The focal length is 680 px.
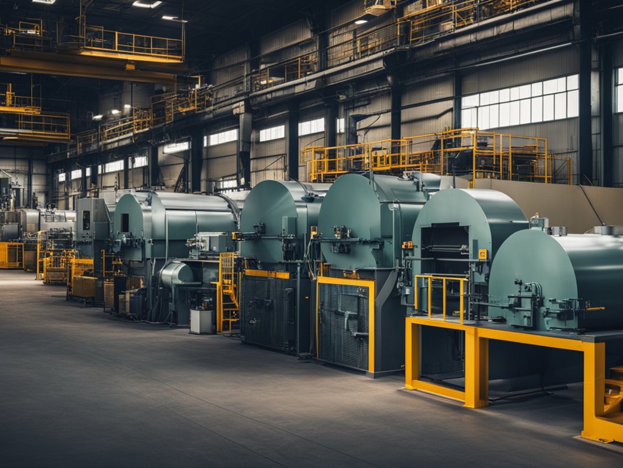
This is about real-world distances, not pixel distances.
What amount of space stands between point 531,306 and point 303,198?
6.47 meters

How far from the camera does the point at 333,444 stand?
25.8 feet

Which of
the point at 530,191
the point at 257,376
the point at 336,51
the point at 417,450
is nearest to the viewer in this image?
the point at 417,450

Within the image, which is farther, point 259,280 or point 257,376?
point 259,280

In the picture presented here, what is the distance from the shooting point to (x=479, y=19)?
78.3 ft

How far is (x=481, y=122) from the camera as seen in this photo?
84.5 ft

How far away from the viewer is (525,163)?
22.5 m

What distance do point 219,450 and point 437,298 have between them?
5007 millimetres

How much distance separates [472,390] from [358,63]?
20.2 m

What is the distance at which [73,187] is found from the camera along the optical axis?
198 ft

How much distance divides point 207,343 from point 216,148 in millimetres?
26255

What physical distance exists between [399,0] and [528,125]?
26.6 ft

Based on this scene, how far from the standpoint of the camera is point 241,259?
1564 centimetres

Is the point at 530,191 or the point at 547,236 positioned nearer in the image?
the point at 547,236

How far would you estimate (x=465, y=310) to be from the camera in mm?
10490

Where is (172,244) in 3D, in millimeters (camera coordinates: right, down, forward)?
(-3970, 304, 19404)

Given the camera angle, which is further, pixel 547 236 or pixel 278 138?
pixel 278 138

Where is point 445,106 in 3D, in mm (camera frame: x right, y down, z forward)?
(5224, -4945, 26812)

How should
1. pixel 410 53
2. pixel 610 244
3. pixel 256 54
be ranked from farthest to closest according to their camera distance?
1. pixel 256 54
2. pixel 410 53
3. pixel 610 244

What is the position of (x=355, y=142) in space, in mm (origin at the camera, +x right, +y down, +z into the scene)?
(1821, -3789, 28350)

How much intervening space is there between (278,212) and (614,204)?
36.5 ft

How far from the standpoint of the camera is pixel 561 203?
18.4 m

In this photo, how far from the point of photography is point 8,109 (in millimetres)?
42749
